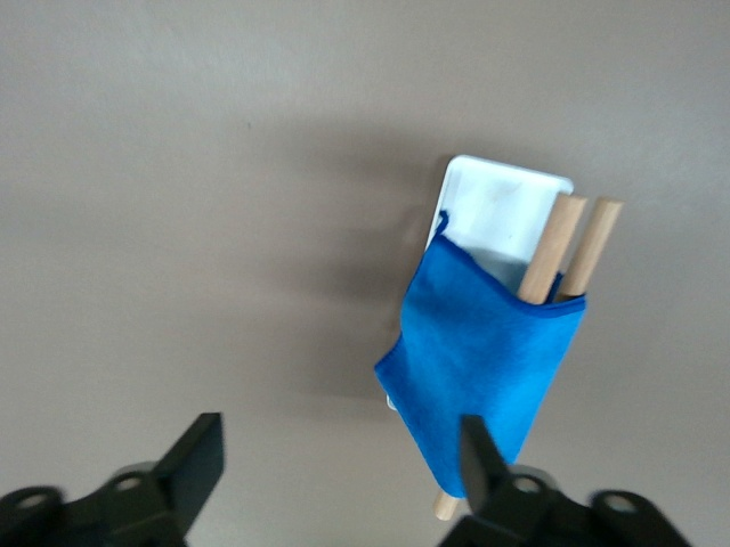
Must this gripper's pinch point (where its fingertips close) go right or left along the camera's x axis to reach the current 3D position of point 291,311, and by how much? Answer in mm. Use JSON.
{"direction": "left", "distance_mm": 58}

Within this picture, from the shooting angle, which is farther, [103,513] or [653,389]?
[653,389]

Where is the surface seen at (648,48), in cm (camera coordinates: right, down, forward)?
(21.7, -17.9, 34.0)

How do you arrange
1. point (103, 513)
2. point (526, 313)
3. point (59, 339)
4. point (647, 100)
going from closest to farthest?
point (103, 513), point (526, 313), point (647, 100), point (59, 339)

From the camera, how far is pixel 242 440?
0.44 m

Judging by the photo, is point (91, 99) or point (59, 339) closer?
point (91, 99)

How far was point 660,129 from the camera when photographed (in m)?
0.36

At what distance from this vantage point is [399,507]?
0.48m

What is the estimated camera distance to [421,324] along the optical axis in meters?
0.34

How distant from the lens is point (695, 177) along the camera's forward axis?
14.90 inches

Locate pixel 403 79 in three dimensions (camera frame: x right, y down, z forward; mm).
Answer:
(26, -152, 335)

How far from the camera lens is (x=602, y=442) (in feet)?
1.55

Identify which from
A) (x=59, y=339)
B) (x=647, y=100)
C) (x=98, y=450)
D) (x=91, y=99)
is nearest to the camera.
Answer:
(x=91, y=99)

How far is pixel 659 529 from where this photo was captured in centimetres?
9.1

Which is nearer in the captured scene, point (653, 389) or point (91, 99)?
point (91, 99)

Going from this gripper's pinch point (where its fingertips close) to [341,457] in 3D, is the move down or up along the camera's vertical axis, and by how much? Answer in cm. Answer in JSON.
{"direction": "down", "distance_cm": 12.2}

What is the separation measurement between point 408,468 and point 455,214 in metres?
0.27

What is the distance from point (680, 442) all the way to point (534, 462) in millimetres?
165

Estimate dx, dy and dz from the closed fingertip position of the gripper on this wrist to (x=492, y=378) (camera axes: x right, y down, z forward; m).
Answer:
(0.089, 0.001, 0.115)

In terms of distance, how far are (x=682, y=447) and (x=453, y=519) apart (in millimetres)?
265

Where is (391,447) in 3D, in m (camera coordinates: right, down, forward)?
(0.024, 0.173, 0.452)

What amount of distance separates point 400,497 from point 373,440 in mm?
84

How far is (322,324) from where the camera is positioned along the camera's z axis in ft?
1.31

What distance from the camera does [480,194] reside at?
365 millimetres

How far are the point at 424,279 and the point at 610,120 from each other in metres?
0.20

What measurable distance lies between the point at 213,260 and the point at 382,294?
5.81 inches

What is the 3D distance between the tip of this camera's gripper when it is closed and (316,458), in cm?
31.4
